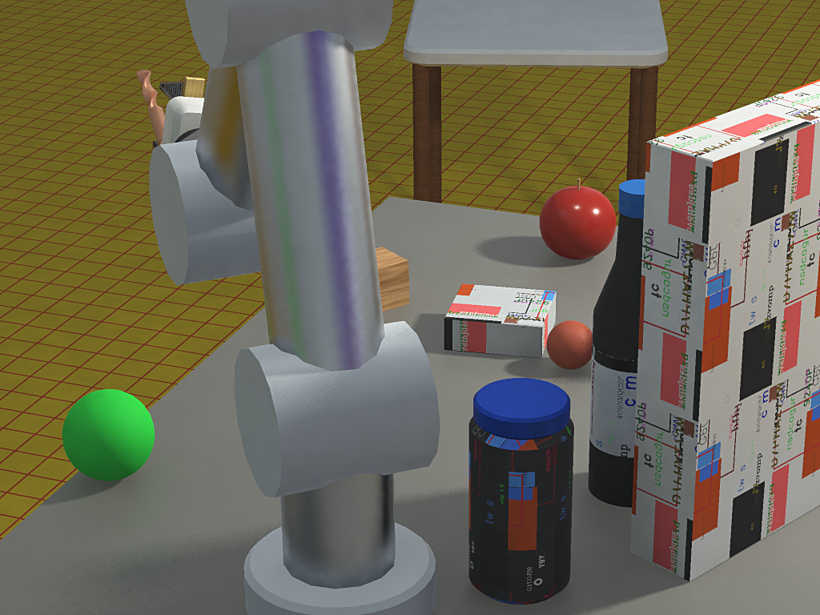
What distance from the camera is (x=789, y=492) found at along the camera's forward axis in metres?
1.36

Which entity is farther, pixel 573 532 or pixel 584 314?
pixel 584 314

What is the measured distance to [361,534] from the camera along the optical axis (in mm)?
1226

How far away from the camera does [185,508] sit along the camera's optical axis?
4.605 feet

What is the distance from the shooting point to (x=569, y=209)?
5.845 ft

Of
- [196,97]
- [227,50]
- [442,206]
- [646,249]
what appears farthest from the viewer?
[442,206]

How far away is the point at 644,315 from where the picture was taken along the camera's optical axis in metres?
1.26

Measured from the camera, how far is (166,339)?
130.68 inches

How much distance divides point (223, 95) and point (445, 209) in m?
0.74

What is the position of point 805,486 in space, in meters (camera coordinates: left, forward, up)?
(-0.276, 1.374, -0.125)

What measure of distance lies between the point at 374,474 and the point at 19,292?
2.39 metres

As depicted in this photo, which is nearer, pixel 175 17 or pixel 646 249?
pixel 646 249

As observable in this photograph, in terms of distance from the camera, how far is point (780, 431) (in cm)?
133.0

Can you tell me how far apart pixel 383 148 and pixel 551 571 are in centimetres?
297.2

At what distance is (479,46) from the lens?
10.725 ft

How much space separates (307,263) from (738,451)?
328 millimetres

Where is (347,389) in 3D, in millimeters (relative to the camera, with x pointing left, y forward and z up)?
(38, 1183, -49)
